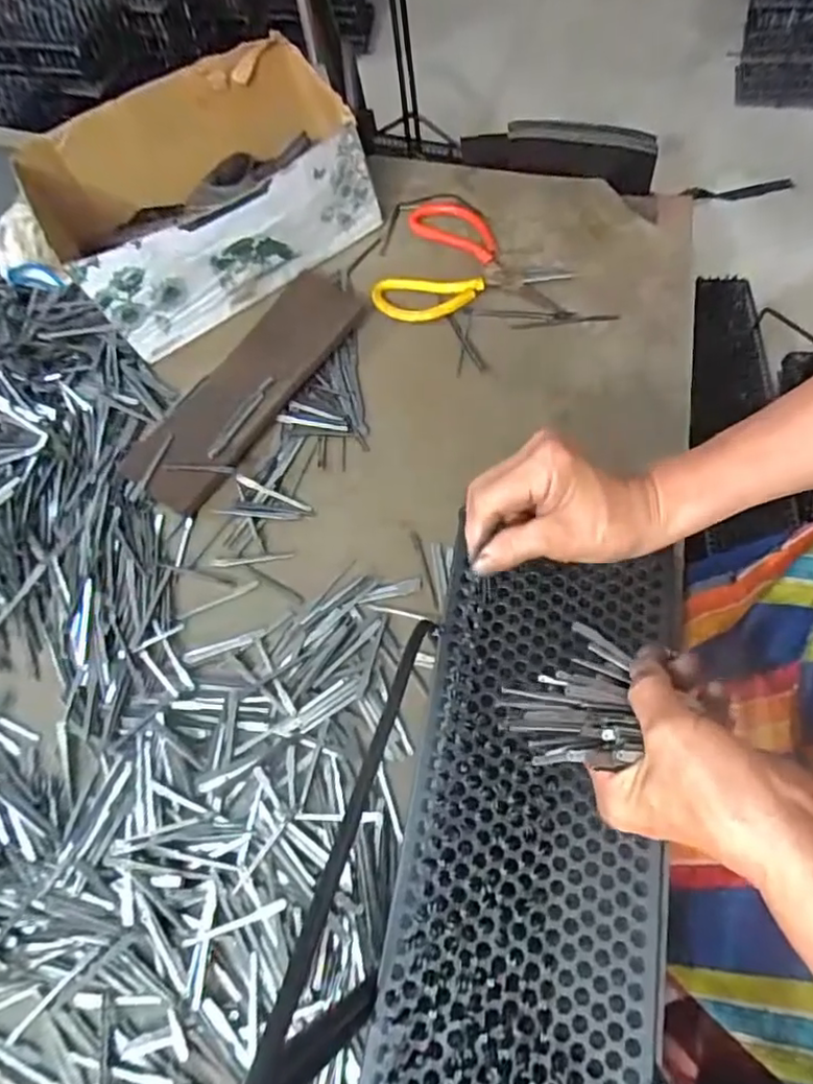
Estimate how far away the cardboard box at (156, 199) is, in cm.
63.1
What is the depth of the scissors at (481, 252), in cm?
63.6
